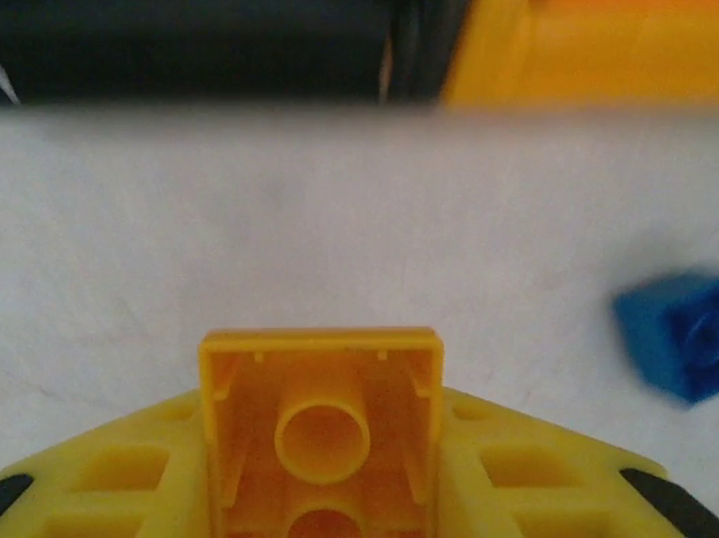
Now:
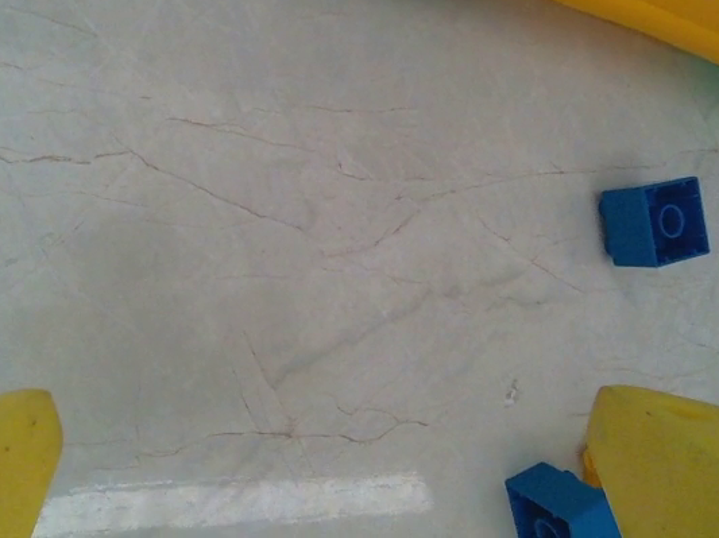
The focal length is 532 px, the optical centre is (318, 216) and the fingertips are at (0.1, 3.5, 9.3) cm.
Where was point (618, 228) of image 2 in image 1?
[643, 343]
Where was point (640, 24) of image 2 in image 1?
[626, 92]
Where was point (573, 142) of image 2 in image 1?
[570, 238]
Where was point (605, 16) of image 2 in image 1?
[569, 97]
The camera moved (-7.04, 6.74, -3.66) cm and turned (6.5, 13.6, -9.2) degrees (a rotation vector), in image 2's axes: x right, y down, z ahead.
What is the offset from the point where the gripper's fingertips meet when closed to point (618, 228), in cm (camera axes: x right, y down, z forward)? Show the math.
In image 1: (643, 343)
Lens distortion: small
Without the rotation = (643, 343) rotated by (-6.5, -13.6, 9.2) degrees = (471, 430)
Shift in y = 430 − 228 = 202 px
Pixels from centre = 430 − 216 = 214 px
Depth = (focal length × move down − pixels from centre × move ahead) ÷ shift = (532 × 6.74 − 214 × (-3.66)) ÷ 202 = (3585.68 − (-783.24)) ÷ 202 = 4368.92 ÷ 202 = 21.6 cm
Right of the camera = (x − centre x) × depth ÷ focal length = (618 − 318) × 21.6 ÷ 532 = 12.2 cm
Down from the camera = (y − centre y) × depth ÷ focal length = (228 − 216) × 21.6 ÷ 532 = 0.5 cm
Offset = (right, down, depth) − fingertips = (12.2, 0.5, 21.6) − (0.1, 3.5, 9.3) = (12.1, -3.0, 12.3) cm
Between the fingers? no
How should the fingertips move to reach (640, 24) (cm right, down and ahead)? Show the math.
In image 1: (626, 92)
Lens distortion: small
Without the rotation = (626, 92) rotated by (-6.5, -13.6, 9.2) degrees = (482, 199)
Shift in y = 199 − 24 = 175 px
Pixels from centre = 199 − 216 = -17 px
Depth = (focal length × move down − pixels from centre × move ahead) ÷ shift = (532 × 6.74 − (-17) × (-3.66)) ÷ 175 = (3585.68 − 62.22) ÷ 175 = 3523.46 ÷ 175 = 20.1 cm
Right of the camera ≈ 12.3 cm
Down from the camera ≈ -7.4 cm
Offset = (right, down, depth) − fingertips = (12.3, -7.4, 20.1) − (0.1, 3.5, 9.3) = (12.2, -10.9, 10.8) cm
Between the fingers? no
